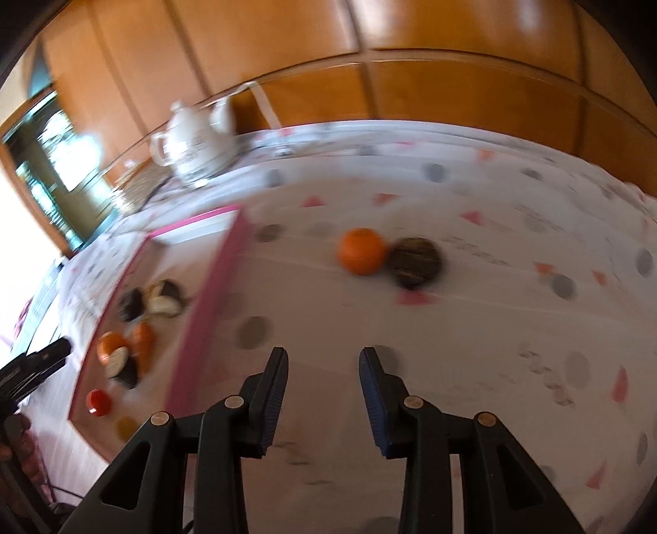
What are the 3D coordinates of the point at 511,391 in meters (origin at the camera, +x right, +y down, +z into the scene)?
(0.125, 0.069, 0.122)

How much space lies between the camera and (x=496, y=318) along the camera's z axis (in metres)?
0.157

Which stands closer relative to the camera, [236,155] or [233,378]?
[233,378]

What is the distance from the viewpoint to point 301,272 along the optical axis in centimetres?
22.6

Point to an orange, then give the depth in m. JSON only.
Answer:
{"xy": [361, 251], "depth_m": 0.191}

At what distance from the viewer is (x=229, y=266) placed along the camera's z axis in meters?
0.242

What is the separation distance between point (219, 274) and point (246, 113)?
446mm

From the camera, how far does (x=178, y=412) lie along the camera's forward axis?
0.151 m

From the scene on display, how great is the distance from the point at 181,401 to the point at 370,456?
0.140 m

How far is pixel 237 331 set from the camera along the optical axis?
201mm

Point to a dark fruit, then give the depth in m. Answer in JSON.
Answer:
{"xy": [416, 263], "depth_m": 0.180}

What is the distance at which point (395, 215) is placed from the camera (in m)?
0.249

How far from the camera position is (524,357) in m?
0.132

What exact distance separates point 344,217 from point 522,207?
215 mm

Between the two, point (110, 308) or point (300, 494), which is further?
point (110, 308)

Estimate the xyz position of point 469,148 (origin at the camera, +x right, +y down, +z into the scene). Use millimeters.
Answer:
(184, -174, 244)

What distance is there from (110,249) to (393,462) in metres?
0.675

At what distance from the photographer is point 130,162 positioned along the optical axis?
1.666 ft

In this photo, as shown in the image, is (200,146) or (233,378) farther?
(200,146)
